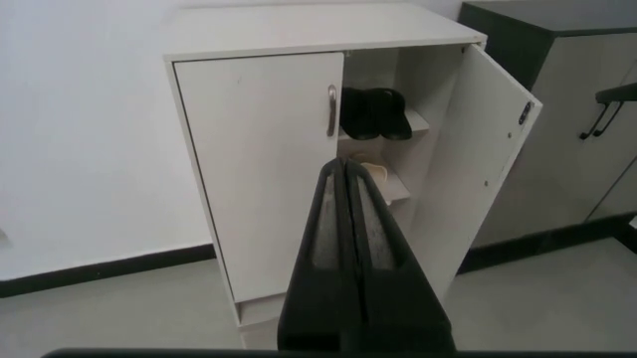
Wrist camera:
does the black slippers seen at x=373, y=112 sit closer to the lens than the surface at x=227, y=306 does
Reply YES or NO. YES
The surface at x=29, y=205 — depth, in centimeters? About 80.1 centimeters.
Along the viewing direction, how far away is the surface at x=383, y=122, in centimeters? It's 68.3 centimeters away.
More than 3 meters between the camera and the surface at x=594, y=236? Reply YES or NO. NO
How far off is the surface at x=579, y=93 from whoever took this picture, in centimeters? 68.8 centimeters, roughly.
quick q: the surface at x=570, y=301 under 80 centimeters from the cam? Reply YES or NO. NO
